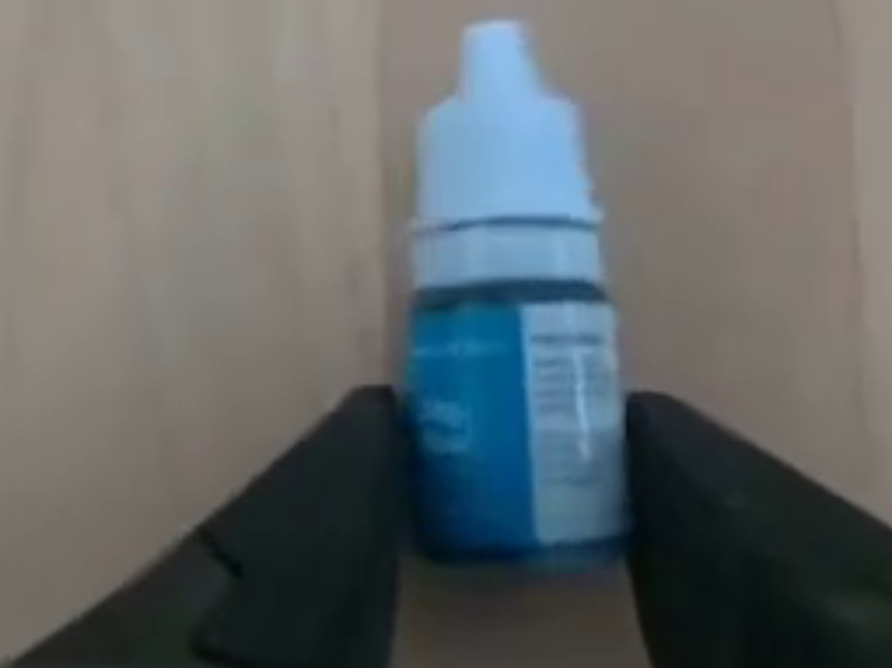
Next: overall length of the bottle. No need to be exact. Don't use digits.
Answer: two inches
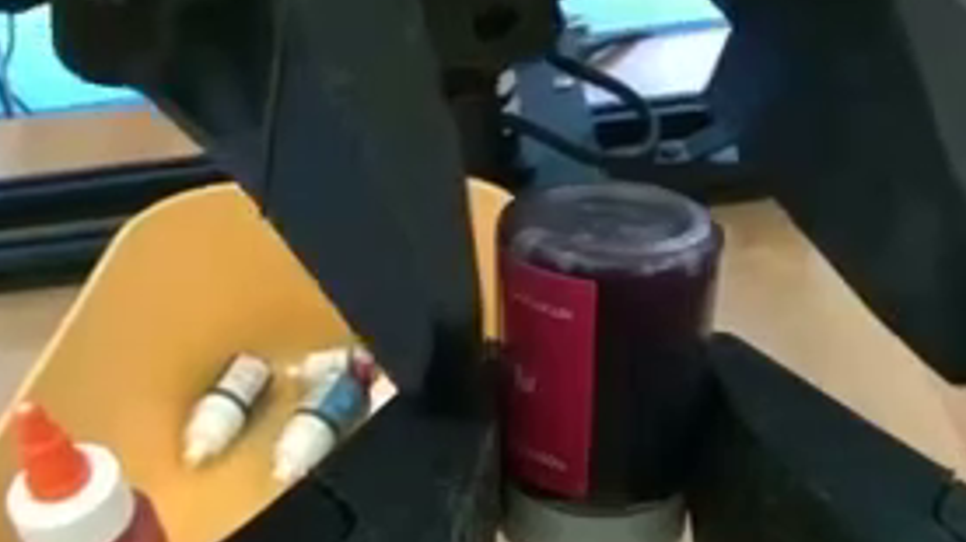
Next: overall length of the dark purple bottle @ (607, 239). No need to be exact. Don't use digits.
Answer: one inch
